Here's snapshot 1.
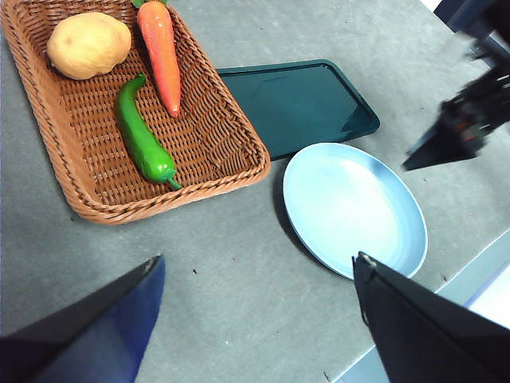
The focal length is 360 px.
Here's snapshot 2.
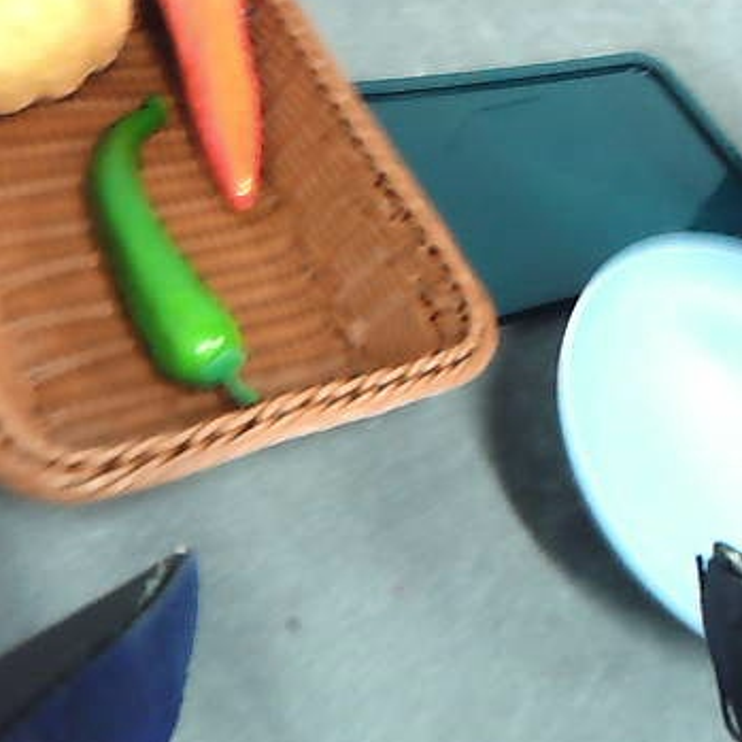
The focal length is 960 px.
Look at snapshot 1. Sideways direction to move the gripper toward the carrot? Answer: Left.
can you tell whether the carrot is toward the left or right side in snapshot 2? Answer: Left.
